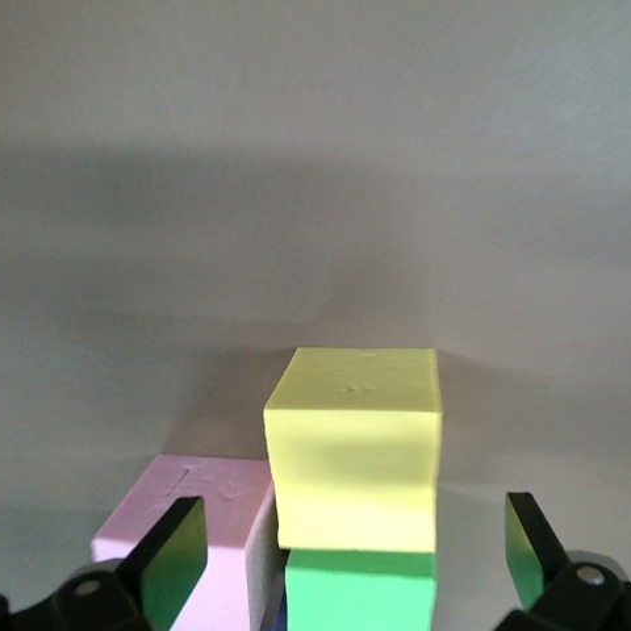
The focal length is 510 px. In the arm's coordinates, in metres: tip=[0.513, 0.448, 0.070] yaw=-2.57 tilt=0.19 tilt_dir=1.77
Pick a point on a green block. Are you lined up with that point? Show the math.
Green block: pixel (360, 584)
Going straight down, the gripper lands at: (360, 481)
Error right in the image ≈ -0.001 m
Error up in the image ≈ -0.044 m
Image right, in the arm's axes = (cos(yaw), sin(yaw)) = (cos(-2.57), sin(-2.57)) = (-0.841, -0.541)
Image up, in the arm's axes = (-sin(yaw), cos(yaw)) = (0.541, -0.841)
Move = error right * image right + error up * image up = -0.001 * (-0.841, -0.541) + (-0.044) * (0.541, -0.841) = (-0.023, 0.038) m
New position = tip + move = (0.513, 0.448) + (-0.023, 0.038) = (0.490, 0.486) m
Length of the move = sqrt((-0.023)^2 + 0.038^2) = 0.044 m
Lined up (within 0.02 m)? 0.044 >= 0.02, so no
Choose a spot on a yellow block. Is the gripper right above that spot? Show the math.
Yellow block: pixel (355, 446)
Going straight down, the gripper lands at: (360, 481)
Error right in the image ≈ -0.002 m
Error up in the image ≈ 0.014 m
Image right, in the arm's axes = (cos(yaw), sin(yaw)) = (cos(-2.57), sin(-2.57)) = (-0.841, -0.541)
Image up, in the arm's axes = (-sin(yaw), cos(yaw)) = (0.541, -0.841)
Move = error right * image right + error up * image up = -0.002 * (-0.841, -0.541) + 0.014 * (0.541, -0.841) = (0.009, -0.011) m
New position = tip + move = (0.513, 0.448) + (0.009, -0.011) = (0.522, 0.437) m
Length of the move = sqrt(0.009^2 + (-0.011)^2) = 0.014 m
Lined up (within 0.02 m)? 0.014 < 0.02, so yes
